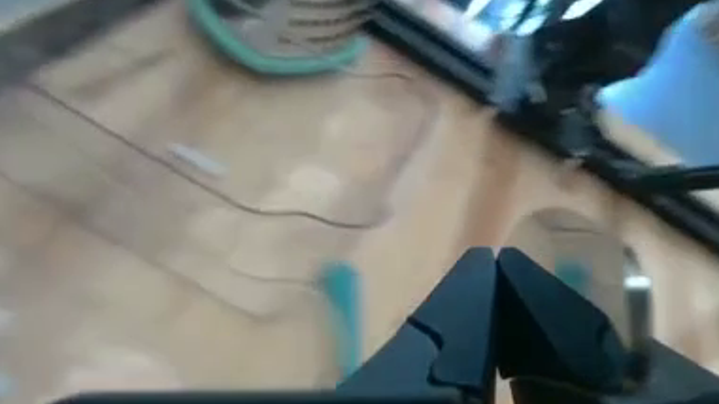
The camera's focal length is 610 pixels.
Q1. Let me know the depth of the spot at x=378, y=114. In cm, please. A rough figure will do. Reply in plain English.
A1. Its depth is about 56 centimetres.

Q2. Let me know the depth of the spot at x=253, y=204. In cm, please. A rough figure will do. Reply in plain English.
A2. Its depth is about 43 centimetres.

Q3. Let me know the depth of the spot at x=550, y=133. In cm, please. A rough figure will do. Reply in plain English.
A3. Its depth is about 64 centimetres.

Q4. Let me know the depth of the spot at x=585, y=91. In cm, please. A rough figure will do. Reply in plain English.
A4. Its depth is about 62 centimetres.

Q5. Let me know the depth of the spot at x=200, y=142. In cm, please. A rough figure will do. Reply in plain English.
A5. Its depth is about 45 centimetres.

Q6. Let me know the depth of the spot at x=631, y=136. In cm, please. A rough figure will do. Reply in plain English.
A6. Its depth is about 75 centimetres.

